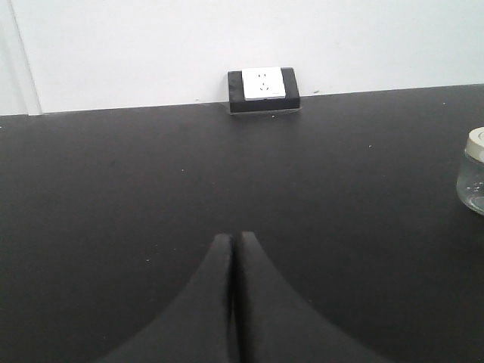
hand lateral shift for the cream-white knobbed lid: 246 millimeters right
the cream-white knobbed lid depth value: 383 millimeters
